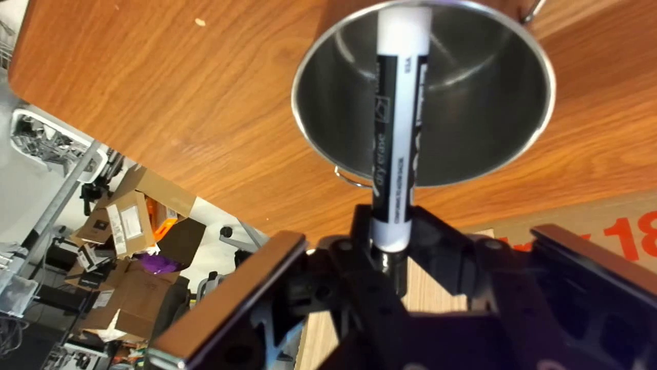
What is the depth value of the smooth slender marker @ <399, 133> in metres? Leave out the unit.
Answer: 0.132
Camera distance of the spot at <14, 177> in metres? Leave out the unit.
Answer: 1.426
Any idea how far the smooth slender marker @ <399, 133> is from the spot at <485, 204> in metres? Leave out the unit.
Answer: 0.200
What's the camera depth reading for the spot at <184, 242> in metres? Leave out the unit.
Answer: 2.094
I want the depth gap: how far behind the spot at <485, 204> is the spot at <283, 191> in metres? Leave out the unit.
Answer: 0.047
What depth would a depth sensor at the camera report for the spot at <221, 180> in metres? Leave out the unit.
Answer: 0.353
Estimate depth: the spot at <251, 334>. [metres] Leave out the unit.
Answer: 0.088
Guess how far the spot at <270, 74> is from the lens. [metres] Leave out the unit.
Answer: 0.237
